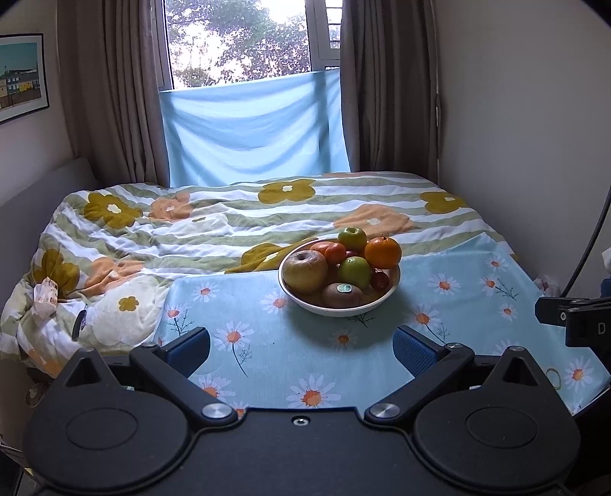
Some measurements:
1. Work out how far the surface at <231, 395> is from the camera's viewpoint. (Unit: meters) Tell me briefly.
The range from the camera to the surface at <231, 395> is 0.328 meters.
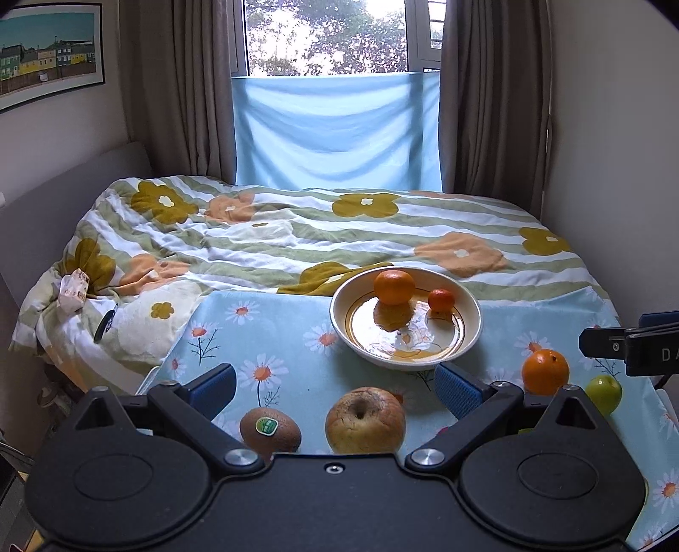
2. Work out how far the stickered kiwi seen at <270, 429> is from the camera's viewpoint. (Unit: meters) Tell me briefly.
The range from the camera to the stickered kiwi seen at <270, 429> is 0.269 meters.
